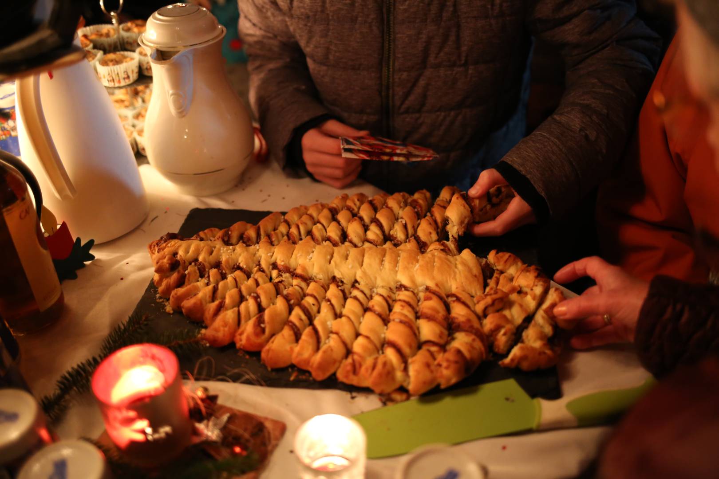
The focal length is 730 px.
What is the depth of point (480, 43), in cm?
95.2
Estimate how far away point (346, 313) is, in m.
0.715
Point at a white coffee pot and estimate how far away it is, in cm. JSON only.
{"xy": [80, 152], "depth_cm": 81.3}
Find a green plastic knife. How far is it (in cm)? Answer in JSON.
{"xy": [486, 416], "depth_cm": 65.6}
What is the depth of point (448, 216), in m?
0.840
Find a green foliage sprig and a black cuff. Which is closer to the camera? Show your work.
Green foliage sprig: pixel (111, 345), depth ≈ 71.9 cm
Black cuff: pixel (524, 190), depth ≈ 82.7 cm
Comparison: 71.9 < 82.7
Answer: green foliage sprig
